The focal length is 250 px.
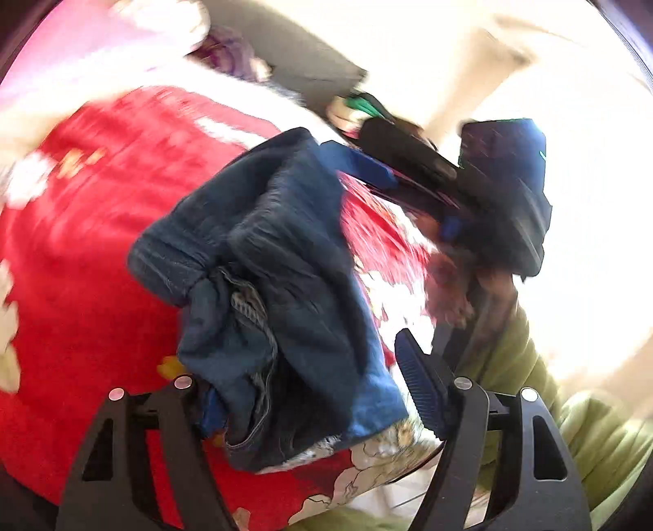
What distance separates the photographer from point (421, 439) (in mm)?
239

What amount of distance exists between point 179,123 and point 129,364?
38.7 cm

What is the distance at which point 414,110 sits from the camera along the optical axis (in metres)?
2.18

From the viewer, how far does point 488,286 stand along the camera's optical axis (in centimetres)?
15.4

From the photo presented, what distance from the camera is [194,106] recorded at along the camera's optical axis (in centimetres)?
41.7

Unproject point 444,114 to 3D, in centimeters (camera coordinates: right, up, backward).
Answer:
(126.4, 163.7, -207.2)

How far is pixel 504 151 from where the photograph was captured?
0.442ft

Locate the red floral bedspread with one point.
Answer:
(82,245)

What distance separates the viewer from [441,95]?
6.751ft

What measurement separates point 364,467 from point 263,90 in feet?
5.77

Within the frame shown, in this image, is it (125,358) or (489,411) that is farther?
(125,358)

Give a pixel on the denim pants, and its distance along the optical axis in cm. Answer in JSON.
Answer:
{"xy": [278, 294], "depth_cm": 10.5}

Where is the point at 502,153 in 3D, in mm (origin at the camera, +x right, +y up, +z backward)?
(132, 86, -138)

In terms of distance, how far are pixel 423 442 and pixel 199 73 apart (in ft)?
4.62

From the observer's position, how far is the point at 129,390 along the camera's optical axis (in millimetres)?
102

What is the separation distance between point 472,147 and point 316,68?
80.84 inches

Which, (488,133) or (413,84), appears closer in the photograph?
(488,133)

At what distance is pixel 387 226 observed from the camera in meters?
0.59

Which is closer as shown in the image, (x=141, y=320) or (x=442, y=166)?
(x=442, y=166)
